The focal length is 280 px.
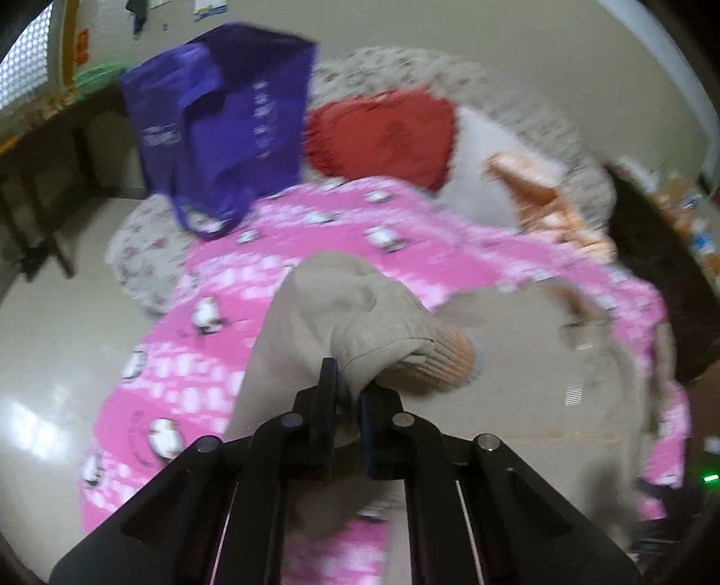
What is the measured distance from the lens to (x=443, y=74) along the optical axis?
0.588 metres

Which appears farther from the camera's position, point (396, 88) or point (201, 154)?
point (396, 88)

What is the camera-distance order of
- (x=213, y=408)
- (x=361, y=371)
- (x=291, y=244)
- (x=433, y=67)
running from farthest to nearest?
1. (x=433, y=67)
2. (x=291, y=244)
3. (x=213, y=408)
4. (x=361, y=371)

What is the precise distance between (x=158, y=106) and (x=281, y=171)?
10.47 inches

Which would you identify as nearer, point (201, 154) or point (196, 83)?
point (196, 83)

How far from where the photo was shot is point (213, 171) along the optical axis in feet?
1.189

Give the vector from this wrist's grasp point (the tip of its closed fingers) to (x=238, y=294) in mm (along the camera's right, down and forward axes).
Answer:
(-112, -34, 146)

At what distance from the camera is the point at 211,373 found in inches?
9.13

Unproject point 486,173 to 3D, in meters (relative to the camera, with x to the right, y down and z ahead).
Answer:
(0.356, -0.306, 0.591)

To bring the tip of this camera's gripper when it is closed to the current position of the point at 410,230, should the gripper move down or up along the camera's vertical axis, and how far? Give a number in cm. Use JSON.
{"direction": "up", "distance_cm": 11.1}

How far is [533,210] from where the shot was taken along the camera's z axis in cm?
57.7

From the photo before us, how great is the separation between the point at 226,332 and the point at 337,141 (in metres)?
0.559

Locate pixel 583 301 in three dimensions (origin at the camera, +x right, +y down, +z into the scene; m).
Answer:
(0.330, 0.009, 0.281)

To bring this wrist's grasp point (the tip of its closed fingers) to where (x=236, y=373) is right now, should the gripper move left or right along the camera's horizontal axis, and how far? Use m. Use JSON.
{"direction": "left", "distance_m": 0.102}

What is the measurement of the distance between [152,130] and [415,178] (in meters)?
0.602

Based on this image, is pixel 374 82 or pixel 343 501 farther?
pixel 374 82

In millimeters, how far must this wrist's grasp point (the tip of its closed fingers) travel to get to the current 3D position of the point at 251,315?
168

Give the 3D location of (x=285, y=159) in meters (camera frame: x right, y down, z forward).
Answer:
(-0.114, -0.251, 0.465)

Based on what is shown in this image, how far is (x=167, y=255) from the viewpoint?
1.273 ft

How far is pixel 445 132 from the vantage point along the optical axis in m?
0.618

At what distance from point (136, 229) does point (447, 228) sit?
556 millimetres

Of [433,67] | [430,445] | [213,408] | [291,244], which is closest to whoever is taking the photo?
[430,445]

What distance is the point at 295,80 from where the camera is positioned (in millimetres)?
373

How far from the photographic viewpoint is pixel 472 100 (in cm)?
60.5

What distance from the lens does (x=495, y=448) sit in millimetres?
60

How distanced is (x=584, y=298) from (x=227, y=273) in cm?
46.8

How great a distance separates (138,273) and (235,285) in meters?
0.274
